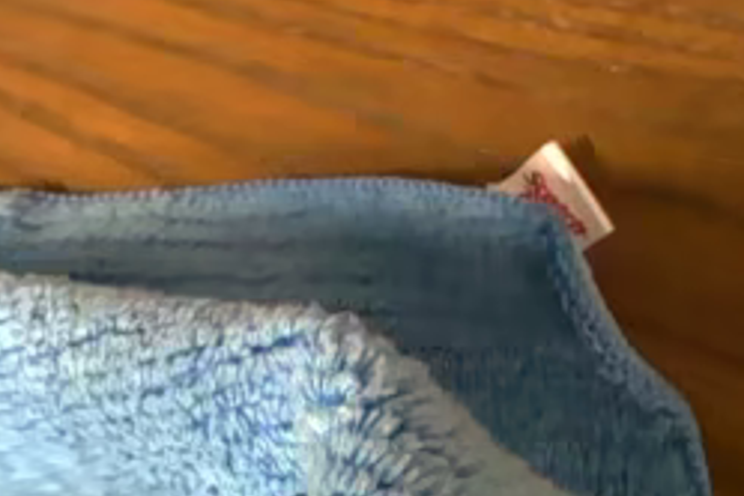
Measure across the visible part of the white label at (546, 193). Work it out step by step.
True size ≈ 2.0 cm
Edge pixels: (524, 165), (586, 245)
Apparent size = √((586 - 524)² + (245 - 165)²) = 101 px
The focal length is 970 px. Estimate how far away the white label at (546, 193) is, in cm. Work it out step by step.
Depth = focal length · true size / apparent size = 970 · 2.0 / 101 = 19.2 cm
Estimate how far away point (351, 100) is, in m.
0.21
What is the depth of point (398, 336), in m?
0.18
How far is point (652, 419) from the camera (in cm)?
16.9
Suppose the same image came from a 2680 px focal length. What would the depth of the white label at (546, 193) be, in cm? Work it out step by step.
Depth = focal length · true size / apparent size = 2680 · 2.0 / 101 = 53.1 cm
